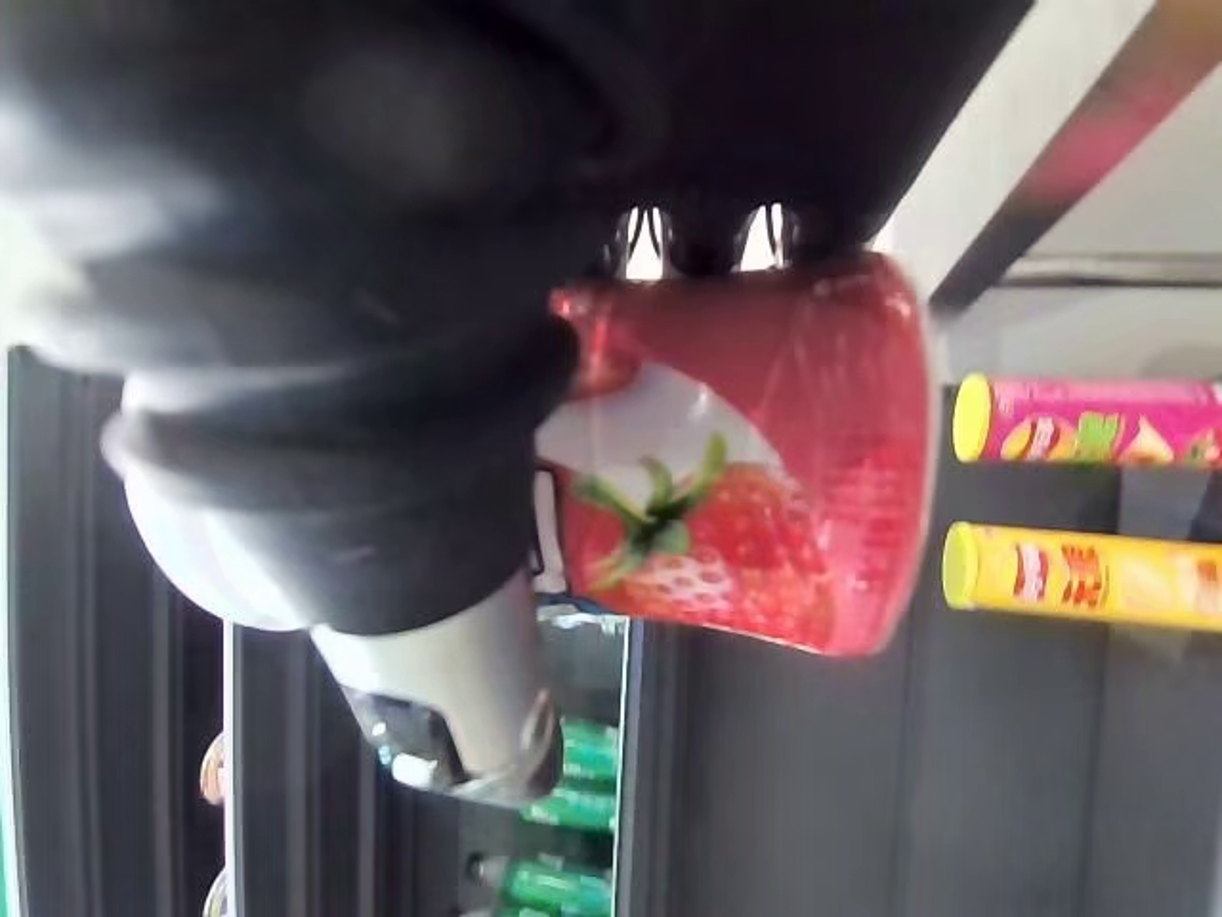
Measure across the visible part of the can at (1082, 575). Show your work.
Physical size ~ 6.4 cm
Edge pixels: (1079, 617), (1087, 534)
Apparent size = sqrt((1087 - 1079)**2 + (617 - 534)**2) = 83 px
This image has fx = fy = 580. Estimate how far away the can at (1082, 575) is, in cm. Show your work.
Depth = focal length * physical size / apparent size = 580 * 6.4 / 83 = 44.7 cm
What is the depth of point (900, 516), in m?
0.081
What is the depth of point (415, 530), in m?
0.068
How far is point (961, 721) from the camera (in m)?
0.660
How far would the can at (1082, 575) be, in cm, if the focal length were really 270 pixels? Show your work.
Depth = focal length * physical size / apparent size = 270 * 6.4 / 83 = 20.8 cm
